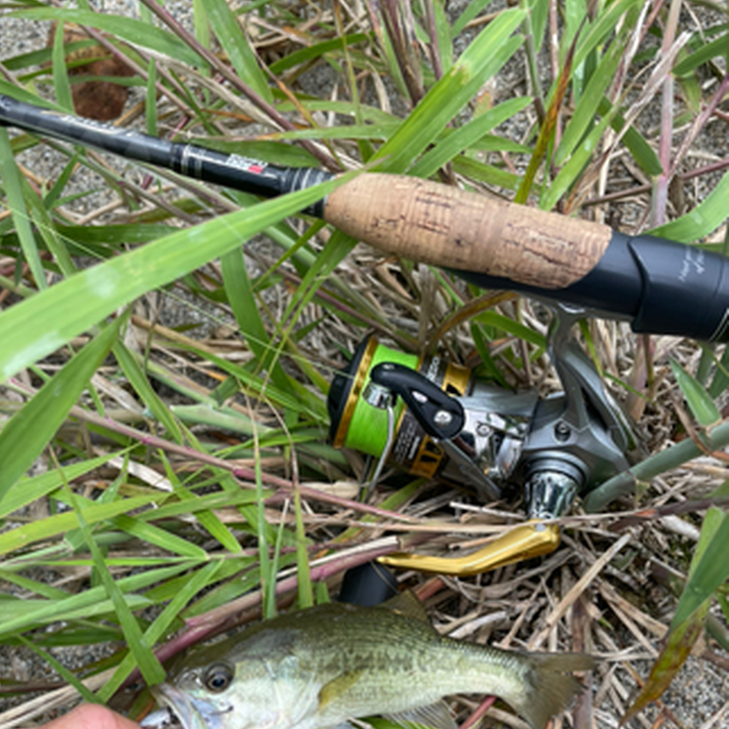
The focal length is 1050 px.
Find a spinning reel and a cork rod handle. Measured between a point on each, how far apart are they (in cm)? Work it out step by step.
Spinning reel: pixel (485, 435), depth ≈ 43.9 cm
Cork rod handle: pixel (467, 229), depth ≈ 35.6 cm
Difference across the image ≈ 6.7 cm
Depth difference = 43.9 - 35.6 = 8.3 cm
Straight-line distance = √(difference across the image² + depth difference²) = √(6.7² + 8.3²) = 10.7 cm
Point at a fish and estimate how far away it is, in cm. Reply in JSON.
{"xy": [349, 678], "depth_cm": 38.4}
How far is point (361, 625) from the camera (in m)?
0.389
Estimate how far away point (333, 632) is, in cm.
38.3
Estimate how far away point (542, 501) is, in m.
0.433
